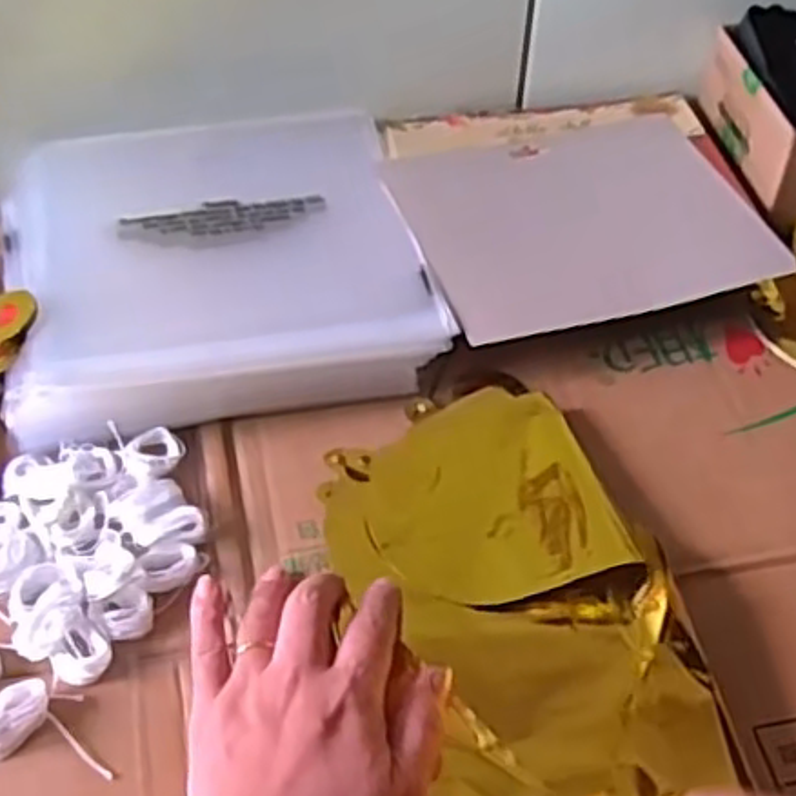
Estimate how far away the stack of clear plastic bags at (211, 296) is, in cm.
58.7
